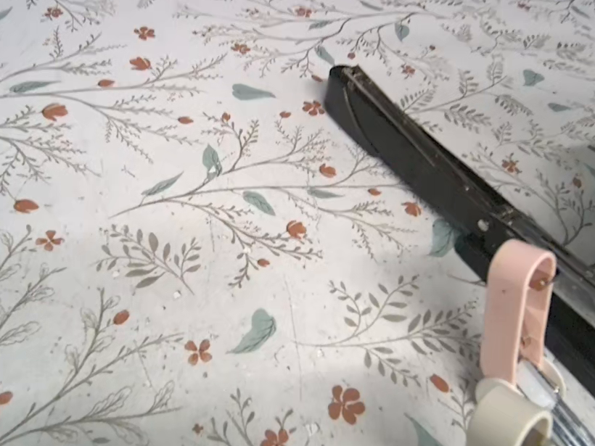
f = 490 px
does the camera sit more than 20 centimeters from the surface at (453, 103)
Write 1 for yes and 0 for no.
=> 1
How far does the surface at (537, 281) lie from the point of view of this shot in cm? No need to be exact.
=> 20
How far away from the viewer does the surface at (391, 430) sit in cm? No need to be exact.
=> 22
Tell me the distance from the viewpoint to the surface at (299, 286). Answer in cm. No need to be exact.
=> 25
